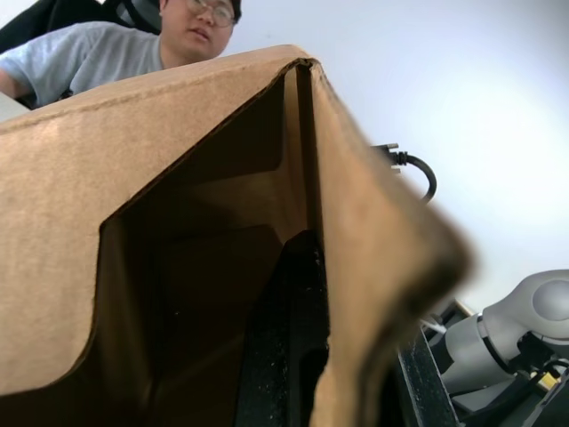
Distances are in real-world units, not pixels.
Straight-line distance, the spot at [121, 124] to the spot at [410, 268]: 5.0 centimeters.
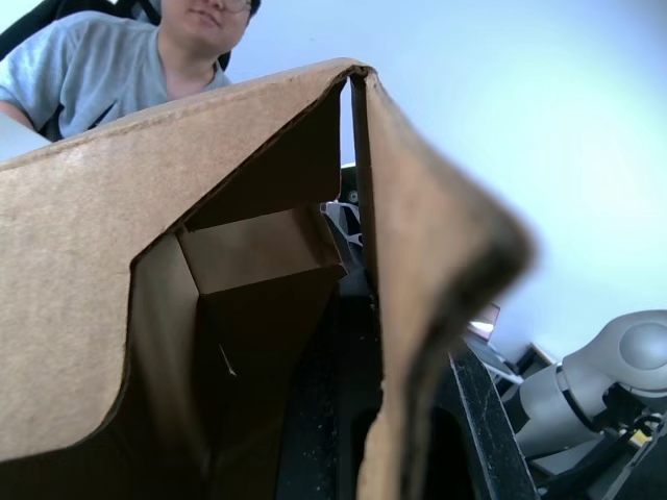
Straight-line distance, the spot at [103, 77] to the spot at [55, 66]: 8.8 centimeters.
